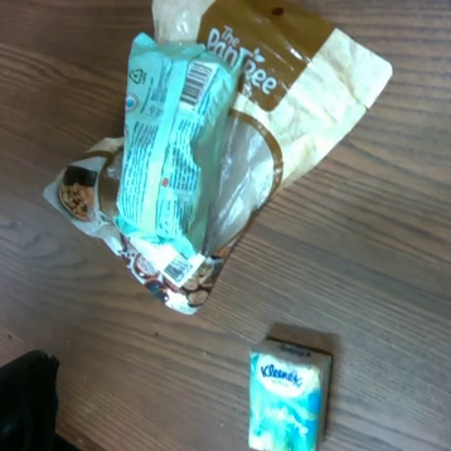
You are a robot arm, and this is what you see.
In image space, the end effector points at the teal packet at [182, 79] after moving up.
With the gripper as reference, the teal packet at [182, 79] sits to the left.
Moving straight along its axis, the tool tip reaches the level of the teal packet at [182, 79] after 17.5 cm.
